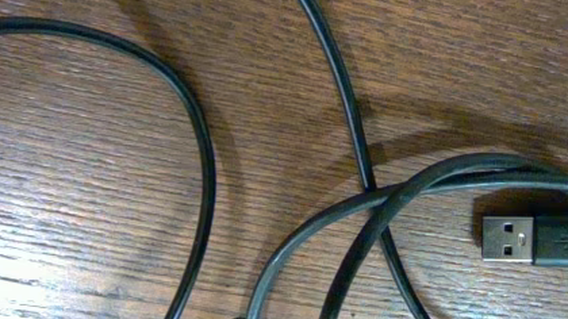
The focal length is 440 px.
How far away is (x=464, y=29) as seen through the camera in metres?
0.104

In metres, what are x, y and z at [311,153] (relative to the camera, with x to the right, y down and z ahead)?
(0.007, -0.001, 0.114)

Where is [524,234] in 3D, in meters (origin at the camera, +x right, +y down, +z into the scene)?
(0.064, 0.020, 0.111)

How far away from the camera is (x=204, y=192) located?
0.117 m

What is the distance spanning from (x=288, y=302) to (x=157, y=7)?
8.5 cm

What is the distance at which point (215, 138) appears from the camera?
0.379 ft

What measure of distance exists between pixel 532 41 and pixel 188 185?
0.094 meters

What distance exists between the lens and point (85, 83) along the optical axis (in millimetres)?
116

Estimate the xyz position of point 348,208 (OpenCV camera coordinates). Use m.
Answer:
(0.017, 0.013, 0.113)

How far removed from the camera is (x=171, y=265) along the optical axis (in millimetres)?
125

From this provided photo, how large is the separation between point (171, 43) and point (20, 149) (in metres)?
0.050

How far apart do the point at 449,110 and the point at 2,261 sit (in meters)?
0.130

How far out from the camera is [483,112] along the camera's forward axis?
0.108 metres

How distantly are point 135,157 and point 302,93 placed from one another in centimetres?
4.7

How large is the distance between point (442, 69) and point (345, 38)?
0.025 metres

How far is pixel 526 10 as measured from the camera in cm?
10.2

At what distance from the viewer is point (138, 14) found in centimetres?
11.1

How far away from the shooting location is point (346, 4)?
106mm
